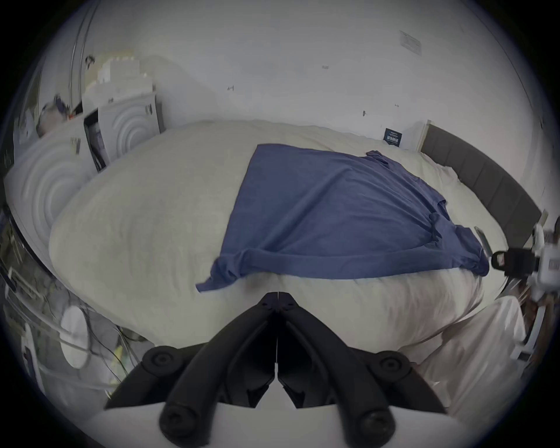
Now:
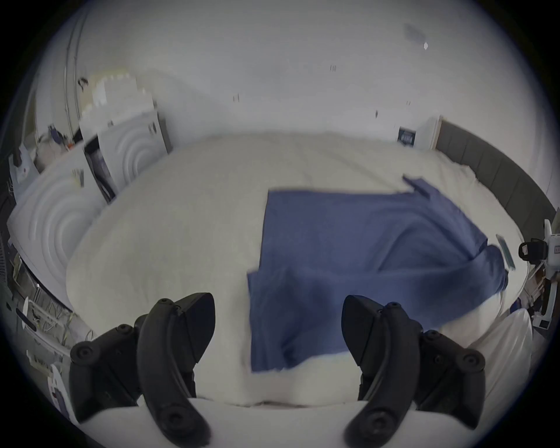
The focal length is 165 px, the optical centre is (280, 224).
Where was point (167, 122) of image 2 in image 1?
[163, 105]
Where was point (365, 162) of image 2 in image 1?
[342, 148]
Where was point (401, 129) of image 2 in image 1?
[387, 129]
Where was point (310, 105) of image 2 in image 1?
[300, 99]
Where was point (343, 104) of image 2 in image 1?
[332, 101]
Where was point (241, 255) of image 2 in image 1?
[208, 201]
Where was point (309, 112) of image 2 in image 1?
[299, 105]
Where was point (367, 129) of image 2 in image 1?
[353, 126]
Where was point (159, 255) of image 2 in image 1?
[138, 203]
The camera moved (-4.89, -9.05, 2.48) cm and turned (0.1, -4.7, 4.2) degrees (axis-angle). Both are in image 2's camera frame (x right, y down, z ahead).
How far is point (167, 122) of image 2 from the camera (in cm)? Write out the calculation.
Match in image 1: (163, 105)
Lens distortion: too large to triangulate
Estimated depth ≈ 95.8 cm
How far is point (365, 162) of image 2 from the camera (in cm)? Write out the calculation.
Match in image 1: (342, 148)
Lens distortion: too large to triangulate
Estimated depth ≈ 55.8 cm
